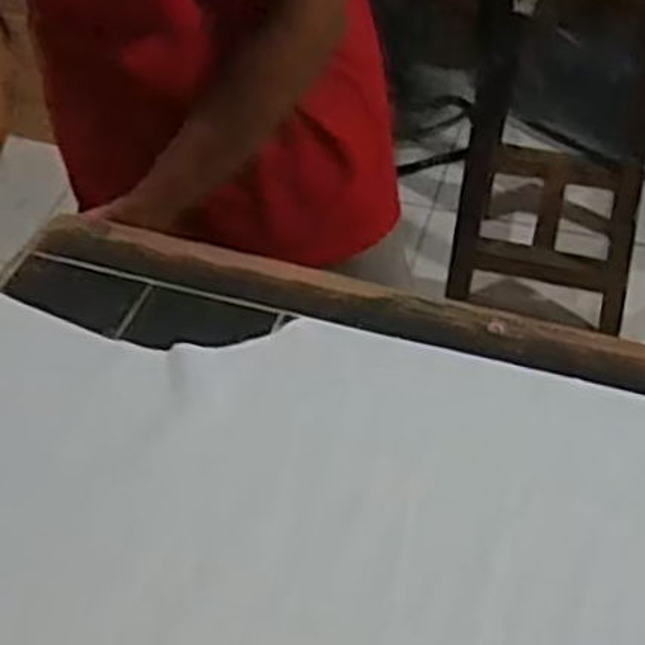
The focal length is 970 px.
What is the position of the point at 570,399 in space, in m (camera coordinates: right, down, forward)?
(0.163, 0.051, 0.621)

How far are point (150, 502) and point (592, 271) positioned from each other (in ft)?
4.484

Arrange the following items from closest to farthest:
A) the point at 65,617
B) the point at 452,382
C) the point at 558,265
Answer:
the point at 65,617
the point at 452,382
the point at 558,265

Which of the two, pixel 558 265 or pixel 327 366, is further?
pixel 558 265

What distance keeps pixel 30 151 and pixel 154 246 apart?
380mm

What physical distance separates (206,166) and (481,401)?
1.371 ft

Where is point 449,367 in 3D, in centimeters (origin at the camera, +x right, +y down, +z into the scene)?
(8.6, 3.1, 65.2)

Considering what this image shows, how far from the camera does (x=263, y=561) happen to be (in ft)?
1.921

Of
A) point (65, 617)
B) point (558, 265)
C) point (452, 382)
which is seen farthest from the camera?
point (558, 265)

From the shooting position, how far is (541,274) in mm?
1917

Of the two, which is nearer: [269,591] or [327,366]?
[269,591]

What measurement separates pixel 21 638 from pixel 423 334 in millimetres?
316

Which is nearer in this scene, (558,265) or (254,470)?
(254,470)

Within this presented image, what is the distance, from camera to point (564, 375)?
2.130ft

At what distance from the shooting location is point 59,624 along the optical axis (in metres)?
0.566

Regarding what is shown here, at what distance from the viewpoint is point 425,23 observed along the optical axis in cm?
259.7

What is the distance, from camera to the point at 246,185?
1016 mm

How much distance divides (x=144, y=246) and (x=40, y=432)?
0.556ft

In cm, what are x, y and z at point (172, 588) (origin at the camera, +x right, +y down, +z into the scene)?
(-8.6, 15.6, 57.9)

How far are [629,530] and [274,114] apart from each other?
549 millimetres

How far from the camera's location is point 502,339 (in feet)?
2.209

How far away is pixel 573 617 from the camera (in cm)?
53.4

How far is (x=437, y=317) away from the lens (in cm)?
68.4
